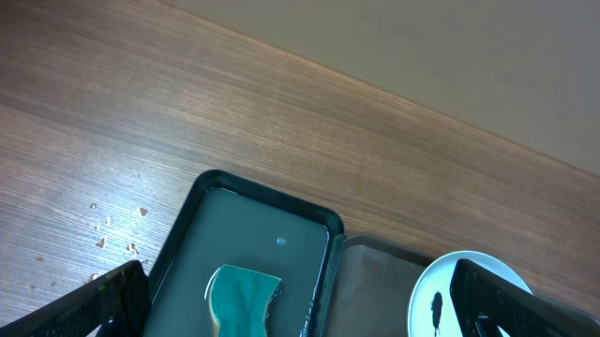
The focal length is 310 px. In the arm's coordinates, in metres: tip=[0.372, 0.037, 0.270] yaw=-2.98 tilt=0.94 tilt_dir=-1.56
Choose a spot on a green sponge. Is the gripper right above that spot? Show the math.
Green sponge: at (242, 286)
Where the gripper would land: (249, 308)
Offset right in the image ≈ -0.010 m
Offset up in the image ≈ 0.022 m
Image right, in the arm's axes = (cos(yaw), sin(yaw)) = (cos(-2.98), sin(-2.98)) = (-0.987, -0.161)
Image up, in the arm's axes = (-sin(yaw), cos(yaw)) = (0.161, -0.987)
Move = offset right × image right + offset up × image up = -0.010 × (-0.987, -0.161) + 0.022 × (0.161, -0.987) = (0.013, -0.020) m
Goal = tip + move = (0.372, 0.037) + (0.013, -0.020) = (0.385, 0.017) m
Distance to move = √(0.013² + (-0.020)²) = 0.024 m
Lined up (within 0.02 m)? 0.024 ≥ 0.02, so no
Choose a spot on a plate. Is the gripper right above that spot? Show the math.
Plate: at (432, 285)
Where the gripper would land: (249, 308)
Offset right in the image ≈ 0.223 m
Offset up in the image ≈ 0.031 m
Image right, in the arm's axes = (cos(yaw), sin(yaw)) = (cos(-2.98), sin(-2.98)) = (-0.987, -0.161)
Image up, in the arm's axes = (-sin(yaw), cos(yaw)) = (0.161, -0.987)
Move = offset right × image right + offset up × image up = 0.223 × (-0.987, -0.161) + 0.031 × (0.161, -0.987) = (-0.215, -0.067) m
Goal = tip + move = (0.372, 0.037) + (-0.215, -0.067) = (0.157, -0.030) m
Distance to move = √((-0.215)² + (-0.067)²) = 0.225 m
Lined up (within 0.02 m)? 0.225 ≥ 0.02, so no
